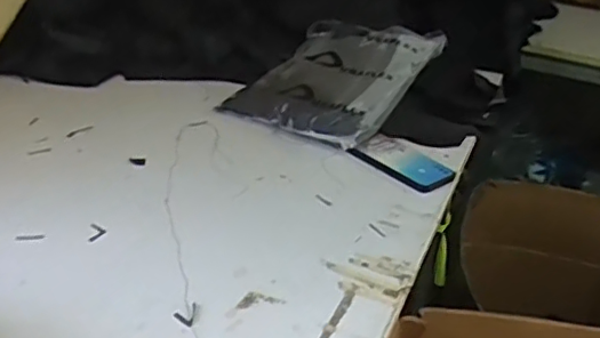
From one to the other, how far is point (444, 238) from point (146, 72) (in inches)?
24.32

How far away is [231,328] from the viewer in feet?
2.102

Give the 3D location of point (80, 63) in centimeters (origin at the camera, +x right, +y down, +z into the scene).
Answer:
(-38.2, -18.4, 113.4)

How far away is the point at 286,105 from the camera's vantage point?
1.021 m

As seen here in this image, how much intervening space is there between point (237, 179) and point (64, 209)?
226 mm

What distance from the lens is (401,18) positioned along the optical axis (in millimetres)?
1407

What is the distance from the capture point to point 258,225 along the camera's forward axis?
0.800 meters

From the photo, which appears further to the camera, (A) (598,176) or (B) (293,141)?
(A) (598,176)

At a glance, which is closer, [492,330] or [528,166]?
[492,330]

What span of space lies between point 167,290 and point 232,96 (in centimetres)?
47.8

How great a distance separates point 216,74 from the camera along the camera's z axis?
3.827 ft

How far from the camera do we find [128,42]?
1.164 m

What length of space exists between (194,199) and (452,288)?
602 millimetres

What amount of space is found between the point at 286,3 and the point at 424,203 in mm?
563

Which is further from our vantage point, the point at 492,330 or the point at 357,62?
the point at 357,62

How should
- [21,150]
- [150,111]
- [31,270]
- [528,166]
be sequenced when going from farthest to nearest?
[528,166], [150,111], [21,150], [31,270]

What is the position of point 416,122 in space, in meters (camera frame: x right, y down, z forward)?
(0.212, -0.084, 1.183)

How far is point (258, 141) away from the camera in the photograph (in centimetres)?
98.0

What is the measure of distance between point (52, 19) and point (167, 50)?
0.762 feet

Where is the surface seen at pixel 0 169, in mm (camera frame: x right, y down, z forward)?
(-395, 1, 858)

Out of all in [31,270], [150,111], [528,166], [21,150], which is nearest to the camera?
[31,270]

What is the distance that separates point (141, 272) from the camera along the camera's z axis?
701mm

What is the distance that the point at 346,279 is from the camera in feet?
2.366
